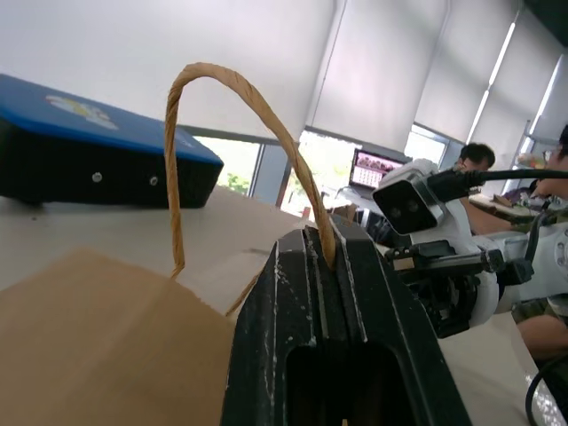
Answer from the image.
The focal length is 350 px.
What's the depth of the spot at (x=352, y=306) in this frame (cm)?
6.1

farther from camera: the spot at (x=537, y=243) or the spot at (x=464, y=303)?
spot at (x=537, y=243)

the depth at the spot at (x=307, y=247) (cm)?
7.6

